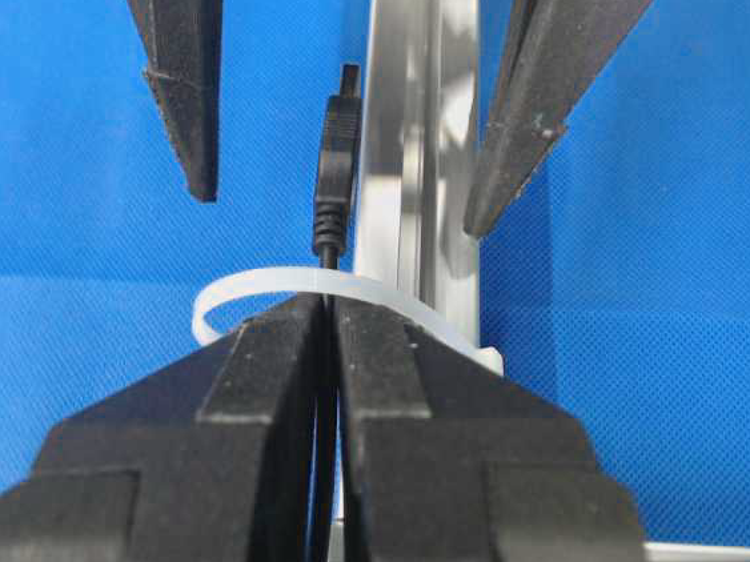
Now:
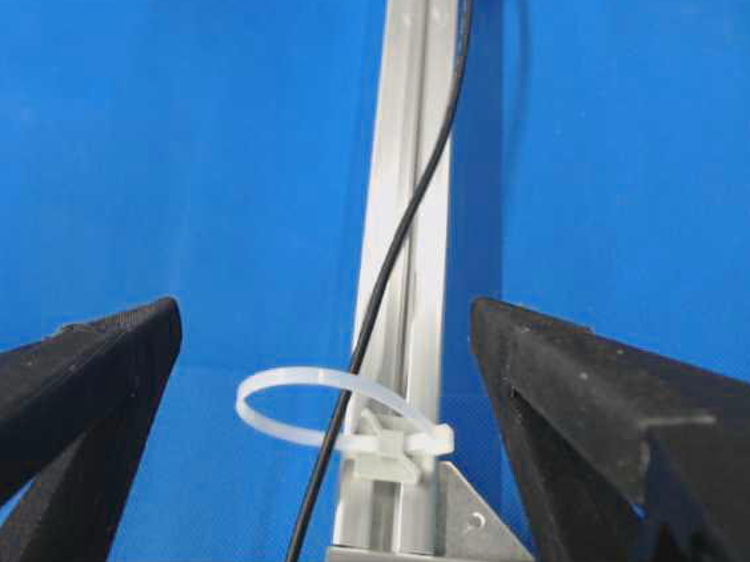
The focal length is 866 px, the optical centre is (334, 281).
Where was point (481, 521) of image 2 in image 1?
hidden
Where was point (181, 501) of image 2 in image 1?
hidden
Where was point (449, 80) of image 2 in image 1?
out of view
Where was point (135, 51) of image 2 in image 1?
out of view
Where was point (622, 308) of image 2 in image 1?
[703, 182]
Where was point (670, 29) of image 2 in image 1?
out of view
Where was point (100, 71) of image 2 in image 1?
out of view
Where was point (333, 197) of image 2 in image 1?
[319, 55]
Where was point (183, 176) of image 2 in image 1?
[122, 36]
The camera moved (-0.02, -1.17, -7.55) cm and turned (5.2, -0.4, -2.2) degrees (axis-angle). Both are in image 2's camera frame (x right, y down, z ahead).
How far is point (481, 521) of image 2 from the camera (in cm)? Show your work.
Same point in image 1: hidden, so can't triangulate
Estimated depth ≈ 25.9 cm
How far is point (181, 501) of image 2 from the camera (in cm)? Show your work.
Same point in image 1: hidden, so can't triangulate
Estimated depth ≈ 28.6 cm
